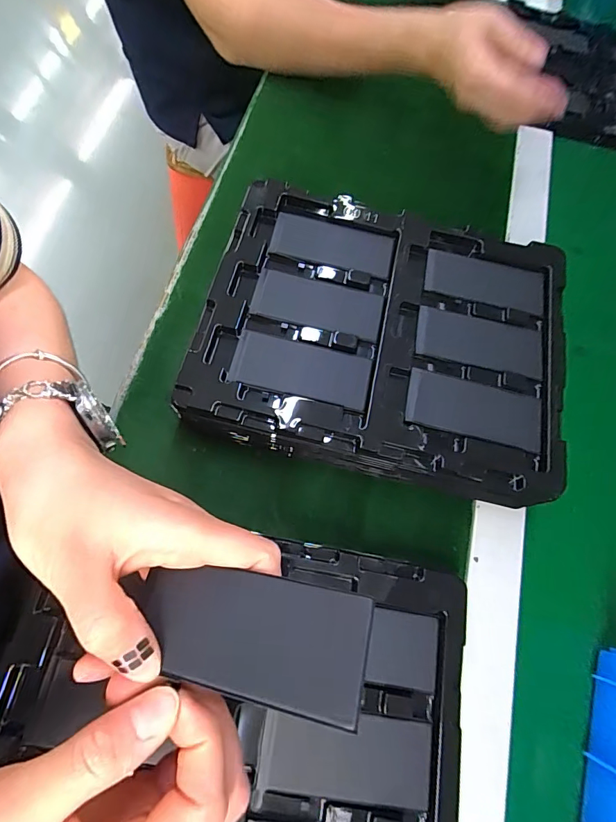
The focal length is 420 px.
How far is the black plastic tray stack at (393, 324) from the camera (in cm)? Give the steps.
Edge pixels: (179, 368), (567, 459)
Physical span ≈ 32.1 cm
Span in pixels = √((567 - 179)² + (459 - 368)²) = 399 px
Depth = focal length × physical span / span in pixels = 420 × 32.1 / 399 = 33.8 cm
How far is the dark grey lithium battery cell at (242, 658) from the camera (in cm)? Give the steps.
Edge pixels: (137, 598), (367, 653)
Physical span ≈ 9.4 cm
Span in pixels = √((367 - 137)² + (653 - 598)²) = 236 px
Depth = focal length × physical span / span in pixels = 420 × 9.4 / 236 = 16.7 cm
